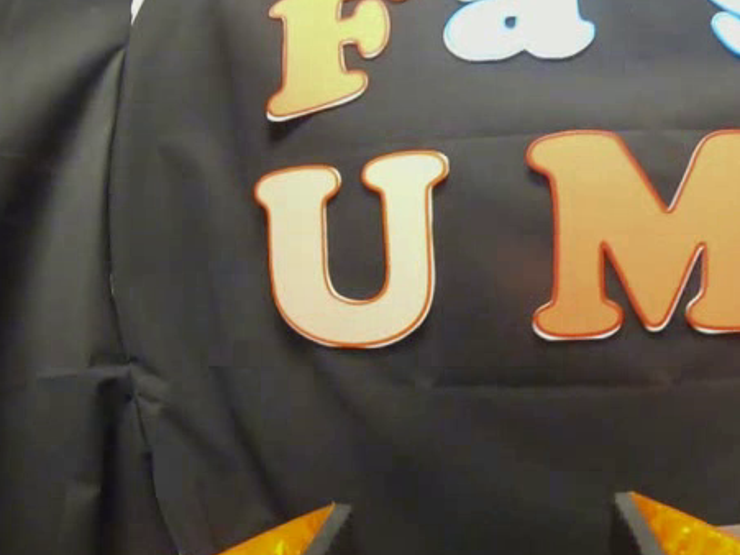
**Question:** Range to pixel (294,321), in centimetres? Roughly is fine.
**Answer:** 89 centimetres, roughly.

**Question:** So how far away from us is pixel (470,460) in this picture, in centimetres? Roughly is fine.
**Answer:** It's 76 centimetres away.

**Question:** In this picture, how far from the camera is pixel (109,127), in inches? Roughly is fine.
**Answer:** Approximately 41 inches.

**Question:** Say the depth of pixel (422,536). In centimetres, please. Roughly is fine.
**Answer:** About 80 centimetres.

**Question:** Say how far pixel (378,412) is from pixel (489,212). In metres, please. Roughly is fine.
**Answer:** The distance is about 0.39 metres.

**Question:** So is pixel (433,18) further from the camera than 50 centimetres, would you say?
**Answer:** Yes

